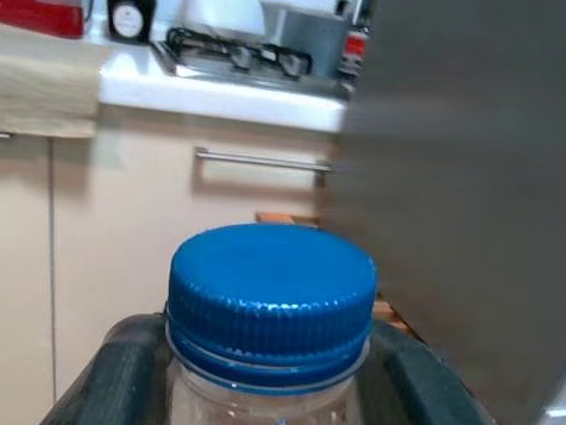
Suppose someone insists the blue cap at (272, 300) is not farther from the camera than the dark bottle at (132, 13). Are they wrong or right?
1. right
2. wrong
1.

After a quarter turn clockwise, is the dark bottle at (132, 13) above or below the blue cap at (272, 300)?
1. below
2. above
2.

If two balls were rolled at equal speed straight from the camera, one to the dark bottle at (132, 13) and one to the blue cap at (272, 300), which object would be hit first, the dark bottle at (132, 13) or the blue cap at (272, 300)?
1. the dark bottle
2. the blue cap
2.

